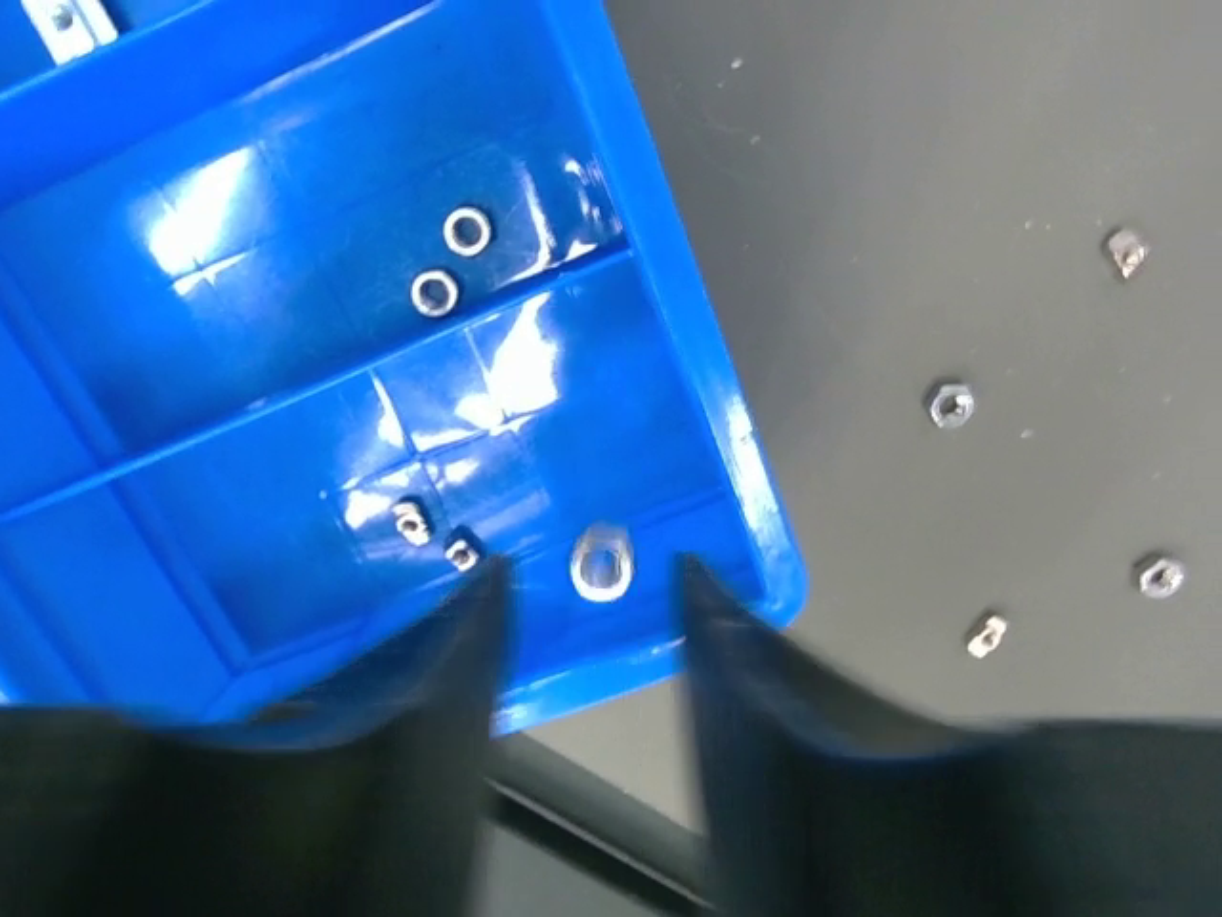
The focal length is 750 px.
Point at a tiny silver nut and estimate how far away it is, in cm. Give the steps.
Location: (1159, 574)
Edge pixels: (1137, 576), (1184, 576)
Size in the image = 1184 - 1137 = 47 px
Real size ~ 1.7 cm
Distance from the camera = focal length * real size / size in the image = 750 * 1.7 / 47 = 27.1 cm
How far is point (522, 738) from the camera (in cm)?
28.5
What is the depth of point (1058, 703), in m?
0.274
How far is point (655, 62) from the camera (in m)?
0.211
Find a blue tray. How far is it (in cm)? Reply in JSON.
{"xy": [231, 186], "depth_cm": 21.8}
